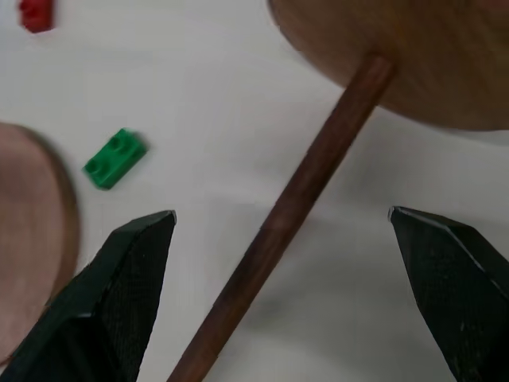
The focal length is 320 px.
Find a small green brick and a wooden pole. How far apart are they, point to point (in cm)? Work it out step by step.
Small green brick: at (122, 151), depth ≈ 17.0 cm
Wooden pole: at (361, 97), depth ≈ 11.1 cm
Offset in the image plane ≈ 10.9 cm
Depth offset = 17.0 − 11.1 = 5.9 cm
Total distance = √(offset in the image plane² + depth offset²) = √(10.9² + 5.9²) = 12.4 cm
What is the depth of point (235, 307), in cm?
10.8
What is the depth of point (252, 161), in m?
0.157
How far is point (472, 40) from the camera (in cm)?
8.2
